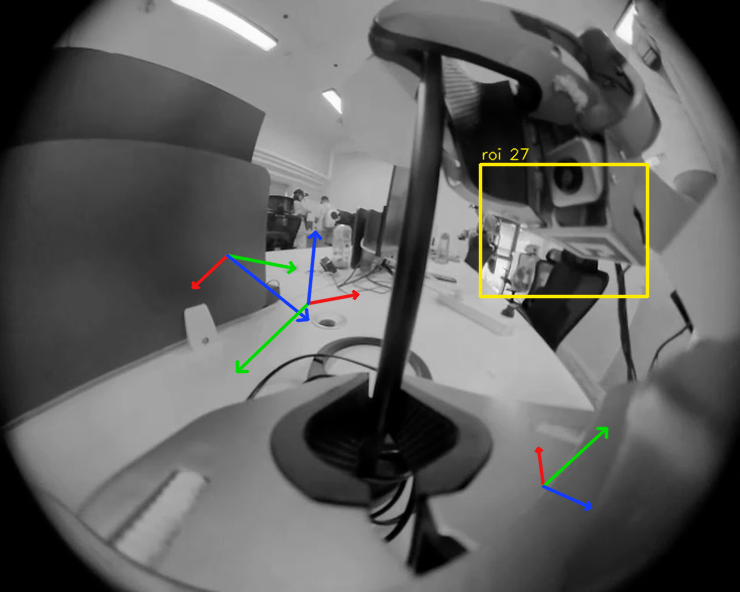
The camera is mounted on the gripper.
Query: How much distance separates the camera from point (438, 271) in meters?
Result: 1.053 m
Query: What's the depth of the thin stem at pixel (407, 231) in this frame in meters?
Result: 0.066 m
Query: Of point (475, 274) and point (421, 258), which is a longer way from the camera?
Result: Point (475, 274)
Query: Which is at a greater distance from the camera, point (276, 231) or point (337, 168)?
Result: Point (337, 168)
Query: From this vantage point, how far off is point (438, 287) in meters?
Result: 0.684 m
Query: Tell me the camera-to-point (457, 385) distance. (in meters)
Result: 0.210 m
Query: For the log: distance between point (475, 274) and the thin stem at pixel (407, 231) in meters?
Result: 1.409 m
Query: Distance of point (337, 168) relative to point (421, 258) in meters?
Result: 4.958 m
